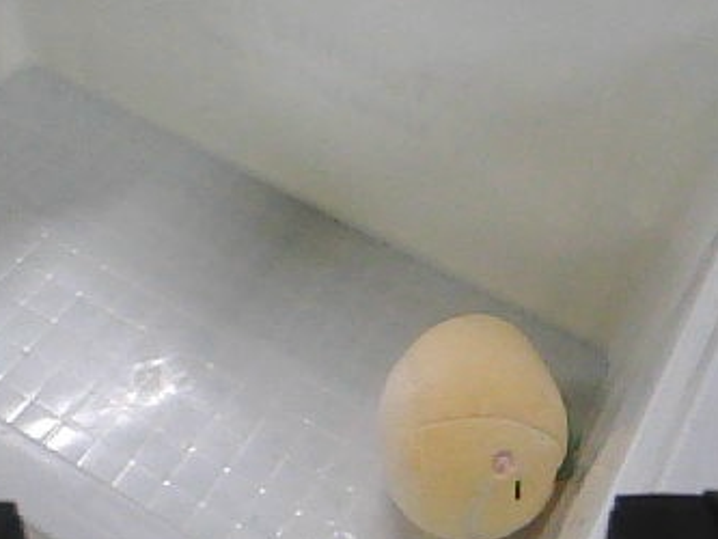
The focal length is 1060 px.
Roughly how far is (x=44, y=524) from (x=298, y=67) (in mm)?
304

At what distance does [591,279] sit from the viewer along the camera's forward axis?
46.1cm

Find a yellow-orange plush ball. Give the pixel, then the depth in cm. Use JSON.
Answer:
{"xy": [473, 425], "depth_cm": 37.5}

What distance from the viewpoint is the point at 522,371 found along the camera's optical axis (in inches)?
15.22

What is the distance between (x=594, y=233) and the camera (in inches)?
17.49

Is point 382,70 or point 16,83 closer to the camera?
point 382,70

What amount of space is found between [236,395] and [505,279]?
134mm

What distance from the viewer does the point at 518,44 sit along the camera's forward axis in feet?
1.318

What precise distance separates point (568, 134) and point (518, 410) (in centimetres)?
11.1

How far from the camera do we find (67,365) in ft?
1.488

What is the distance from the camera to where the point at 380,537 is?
420 mm

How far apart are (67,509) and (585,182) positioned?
11.21 inches

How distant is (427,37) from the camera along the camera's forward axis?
0.419m

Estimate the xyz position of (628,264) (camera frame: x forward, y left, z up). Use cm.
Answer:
(44.2, -11.0, 0.2)

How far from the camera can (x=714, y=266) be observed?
0.276 m

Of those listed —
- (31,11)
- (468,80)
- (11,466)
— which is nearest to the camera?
(11,466)

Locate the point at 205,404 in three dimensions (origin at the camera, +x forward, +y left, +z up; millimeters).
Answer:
(455, 66, -58)

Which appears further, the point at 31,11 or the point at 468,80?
the point at 31,11
